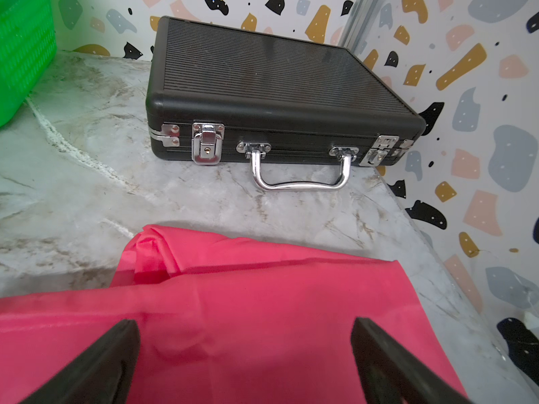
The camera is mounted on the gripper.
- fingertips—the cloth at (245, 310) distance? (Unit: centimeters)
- 2.0 cm
